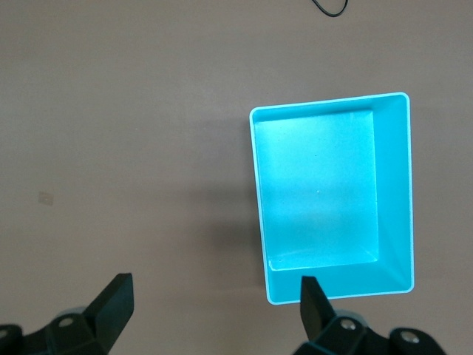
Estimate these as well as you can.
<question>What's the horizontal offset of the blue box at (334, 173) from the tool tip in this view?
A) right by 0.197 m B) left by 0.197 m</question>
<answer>A</answer>
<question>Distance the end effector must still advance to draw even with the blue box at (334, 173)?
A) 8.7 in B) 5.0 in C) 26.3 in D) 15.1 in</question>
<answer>D</answer>
